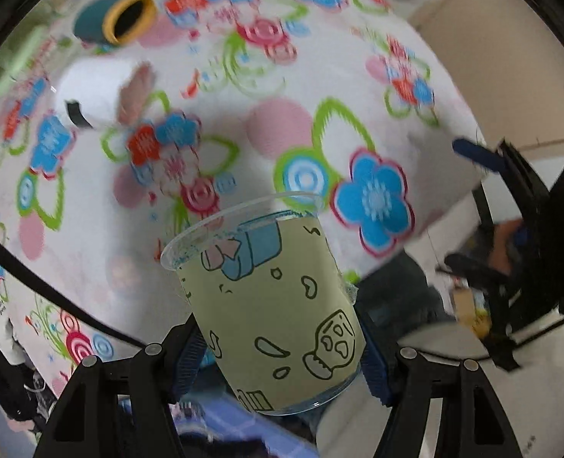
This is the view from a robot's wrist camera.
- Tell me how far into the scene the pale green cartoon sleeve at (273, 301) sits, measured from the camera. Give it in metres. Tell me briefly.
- About 0.070 m.
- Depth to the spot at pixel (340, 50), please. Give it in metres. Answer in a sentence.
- Its depth is about 0.192 m.
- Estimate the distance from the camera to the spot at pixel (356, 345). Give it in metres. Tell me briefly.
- Close to 0.076 m.
